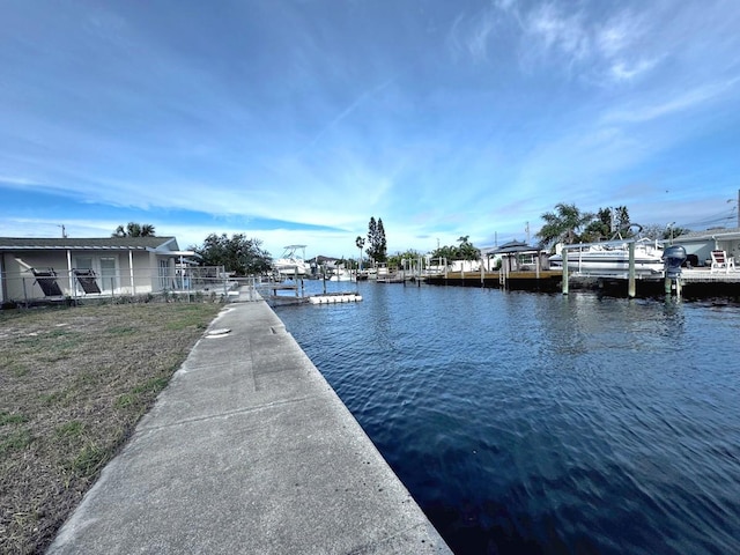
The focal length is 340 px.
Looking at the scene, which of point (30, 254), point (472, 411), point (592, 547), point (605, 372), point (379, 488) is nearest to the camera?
point (379, 488)

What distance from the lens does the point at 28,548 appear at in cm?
194

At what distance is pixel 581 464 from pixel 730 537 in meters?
1.22

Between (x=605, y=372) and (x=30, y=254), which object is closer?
(x=605, y=372)

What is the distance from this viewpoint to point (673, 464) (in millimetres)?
3908

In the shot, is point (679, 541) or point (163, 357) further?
point (163, 357)

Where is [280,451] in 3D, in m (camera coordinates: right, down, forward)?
(-0.76, 1.48, 2.92)

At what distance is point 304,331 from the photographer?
13.8 metres

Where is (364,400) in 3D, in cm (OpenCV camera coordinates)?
(-9, 222, 618)

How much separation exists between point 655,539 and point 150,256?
23085mm

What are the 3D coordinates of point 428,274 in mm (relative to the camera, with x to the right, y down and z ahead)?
(7913, -392, 46438)

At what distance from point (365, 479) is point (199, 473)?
130 cm

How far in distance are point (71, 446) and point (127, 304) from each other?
1623 centimetres

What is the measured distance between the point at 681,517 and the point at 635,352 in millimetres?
6513

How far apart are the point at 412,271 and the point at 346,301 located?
27687 millimetres

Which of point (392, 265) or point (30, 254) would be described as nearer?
point (30, 254)

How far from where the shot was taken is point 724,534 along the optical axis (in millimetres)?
2938

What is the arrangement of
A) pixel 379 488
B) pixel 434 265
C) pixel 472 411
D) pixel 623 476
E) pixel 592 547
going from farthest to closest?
1. pixel 434 265
2. pixel 472 411
3. pixel 623 476
4. pixel 592 547
5. pixel 379 488

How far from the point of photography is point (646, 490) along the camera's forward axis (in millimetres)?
3475

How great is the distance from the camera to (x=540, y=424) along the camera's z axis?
4.90 metres

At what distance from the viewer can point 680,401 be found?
5.46 metres

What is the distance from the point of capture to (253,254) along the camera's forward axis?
131 ft

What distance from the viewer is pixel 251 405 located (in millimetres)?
4004
